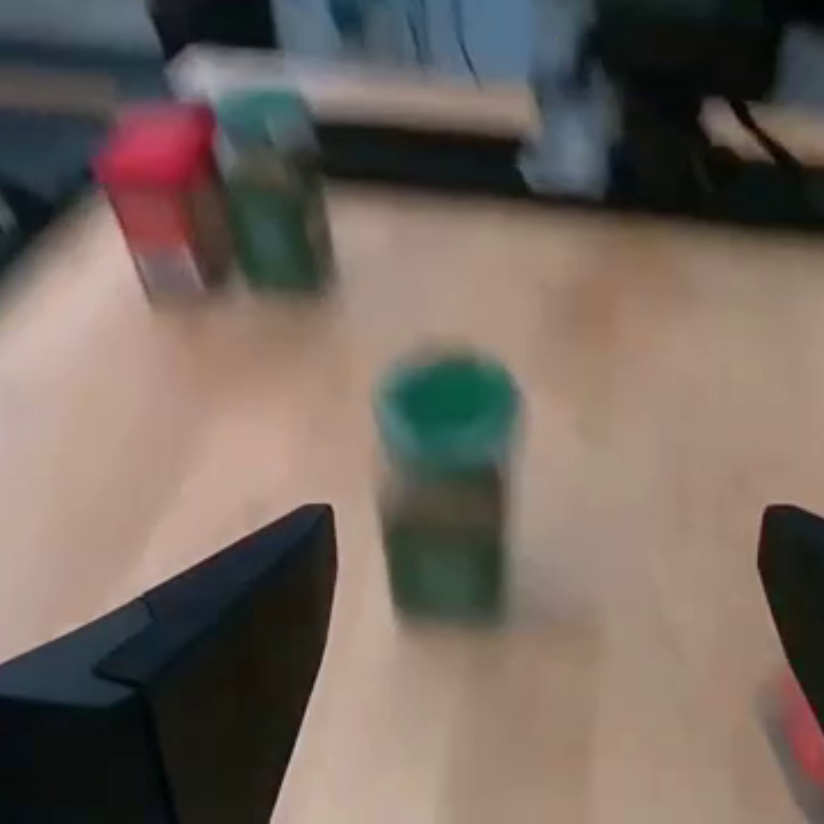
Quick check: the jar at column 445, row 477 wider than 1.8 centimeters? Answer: yes
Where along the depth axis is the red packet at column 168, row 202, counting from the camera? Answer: 367 millimeters
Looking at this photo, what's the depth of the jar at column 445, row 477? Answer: 218 millimeters
